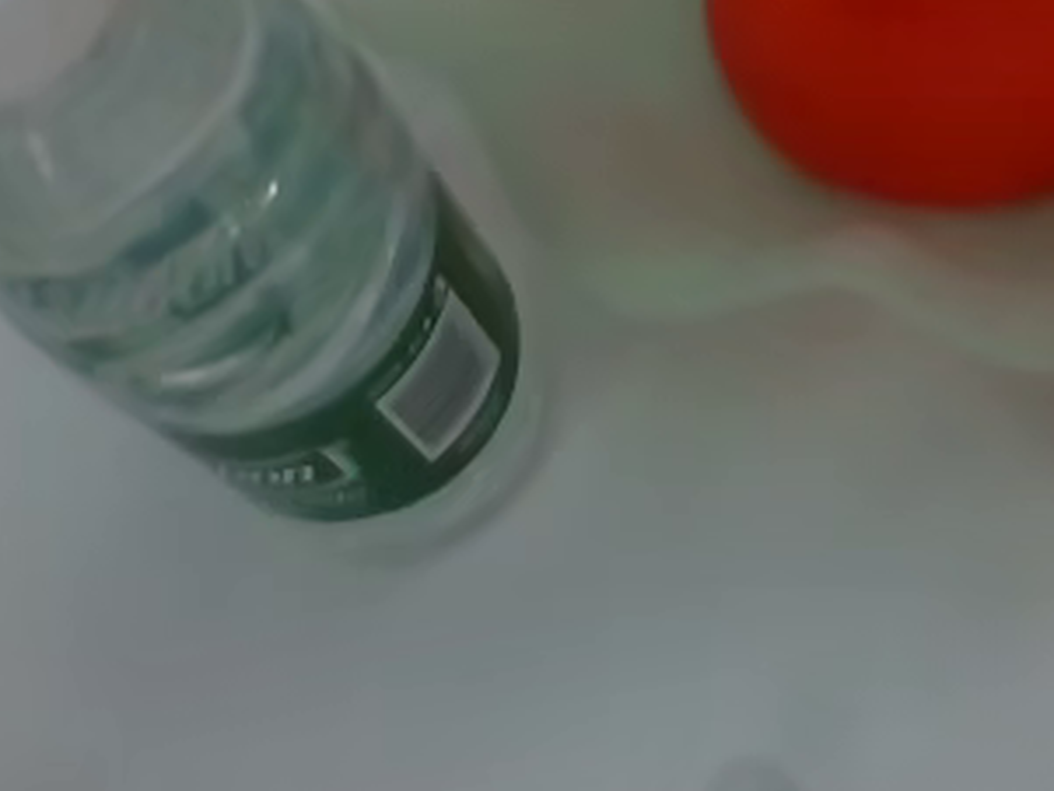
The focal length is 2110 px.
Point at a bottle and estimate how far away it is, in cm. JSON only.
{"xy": [183, 190], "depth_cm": 25.6}
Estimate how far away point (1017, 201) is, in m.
0.363
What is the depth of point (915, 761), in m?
0.344
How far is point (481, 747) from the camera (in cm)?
35.7
